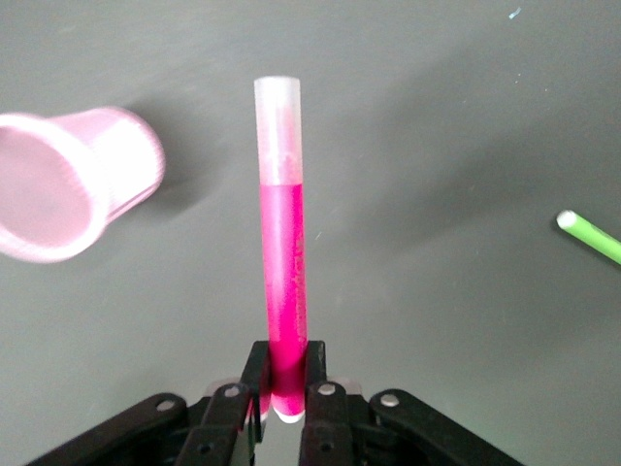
Depth of the spot at x=404, y=372 from the viewer? Reply in plain English.
Answer: In this image, the depth of the spot at x=404, y=372 is roughly 40.0cm.
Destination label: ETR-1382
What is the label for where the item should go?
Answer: The item should go to the place labelled ETR-1382.
The spot at x=448, y=243 is how far from the camera? Reply in plain English.
Answer: The distance from the camera to the spot at x=448, y=243 comes out to 33.9cm.
Estimate how far from the lens the full pink marker at x=280, y=243 is. Reply in plain English.
Answer: In this image, the depth of the full pink marker at x=280, y=243 is roughly 13.7cm.
Tell me whether the spot at x=285, y=372 is closer to the camera than the spot at x=43, y=112.
Answer: Yep
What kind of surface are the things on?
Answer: A plain grey surface
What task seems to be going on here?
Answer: A gripper is picking up or moving a pink marker, perhaps to put it in the pink cup.
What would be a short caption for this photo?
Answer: Gripper holding a pink marker
